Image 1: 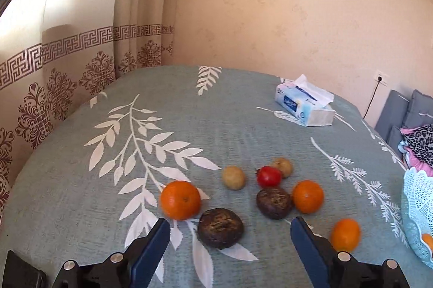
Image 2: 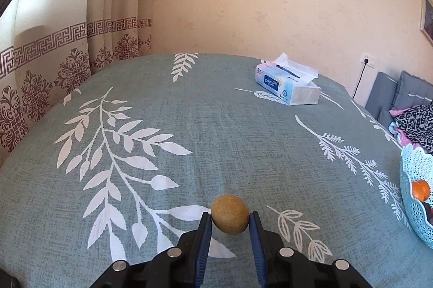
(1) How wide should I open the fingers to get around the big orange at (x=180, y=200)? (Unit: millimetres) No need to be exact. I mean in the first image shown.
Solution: 39
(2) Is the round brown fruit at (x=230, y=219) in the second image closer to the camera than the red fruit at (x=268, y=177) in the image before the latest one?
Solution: Yes.
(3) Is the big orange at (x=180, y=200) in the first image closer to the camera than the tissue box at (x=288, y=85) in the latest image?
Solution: Yes.
